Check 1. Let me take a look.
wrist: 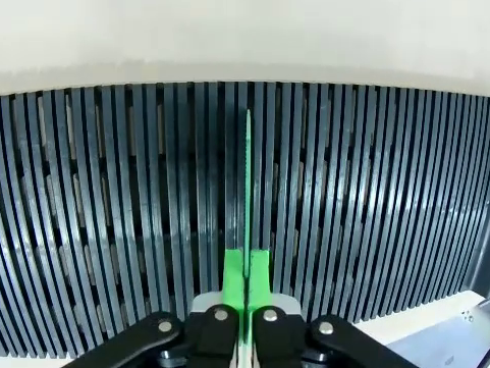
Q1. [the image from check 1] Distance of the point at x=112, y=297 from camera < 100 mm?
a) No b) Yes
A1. a

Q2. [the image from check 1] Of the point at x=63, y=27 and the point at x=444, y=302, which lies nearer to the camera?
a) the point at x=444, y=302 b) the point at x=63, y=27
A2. b

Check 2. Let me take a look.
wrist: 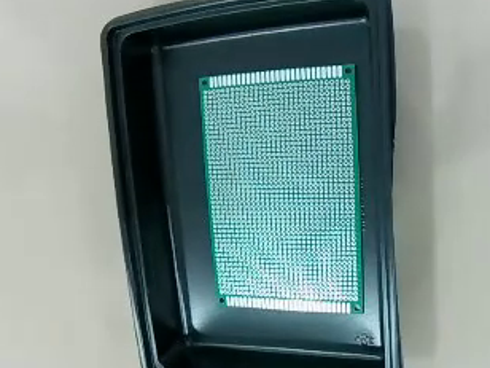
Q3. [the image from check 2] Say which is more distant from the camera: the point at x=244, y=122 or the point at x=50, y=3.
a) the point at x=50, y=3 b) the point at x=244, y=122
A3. a

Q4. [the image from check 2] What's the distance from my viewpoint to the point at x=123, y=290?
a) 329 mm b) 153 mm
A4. a

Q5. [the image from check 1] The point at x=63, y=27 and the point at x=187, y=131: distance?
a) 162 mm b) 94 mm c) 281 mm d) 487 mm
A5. b

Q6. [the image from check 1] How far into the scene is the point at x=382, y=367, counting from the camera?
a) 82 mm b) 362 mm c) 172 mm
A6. a

